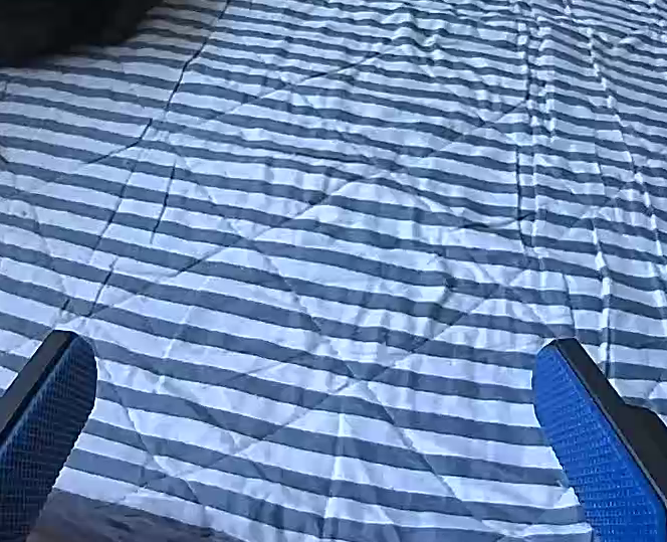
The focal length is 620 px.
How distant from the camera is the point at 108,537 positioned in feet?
0.850

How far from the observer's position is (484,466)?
0.899 ft

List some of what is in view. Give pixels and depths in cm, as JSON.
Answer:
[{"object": "striped bed", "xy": [363, 105], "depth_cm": 41.9}]

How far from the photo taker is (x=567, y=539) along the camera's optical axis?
23.9cm

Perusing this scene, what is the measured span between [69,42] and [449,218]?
0.314 meters

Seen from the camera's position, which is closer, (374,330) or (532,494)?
(532,494)

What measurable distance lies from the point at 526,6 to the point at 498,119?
18.5 cm

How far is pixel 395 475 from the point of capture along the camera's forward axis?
0.269 m

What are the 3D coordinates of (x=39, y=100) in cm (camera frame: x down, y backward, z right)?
(-11.7, -39.7, -21.2)

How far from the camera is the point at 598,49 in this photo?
19.38 inches

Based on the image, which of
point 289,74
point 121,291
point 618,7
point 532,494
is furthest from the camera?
point 618,7

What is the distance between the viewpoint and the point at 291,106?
41.4 cm

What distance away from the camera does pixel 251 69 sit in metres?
0.433

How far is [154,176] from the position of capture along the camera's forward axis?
14.38 inches

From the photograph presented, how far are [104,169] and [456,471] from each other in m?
0.267

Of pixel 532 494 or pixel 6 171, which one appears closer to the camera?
pixel 532 494

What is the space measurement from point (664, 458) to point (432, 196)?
0.300 meters

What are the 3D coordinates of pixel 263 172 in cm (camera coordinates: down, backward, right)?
(-6.0, -37.2, -4.3)
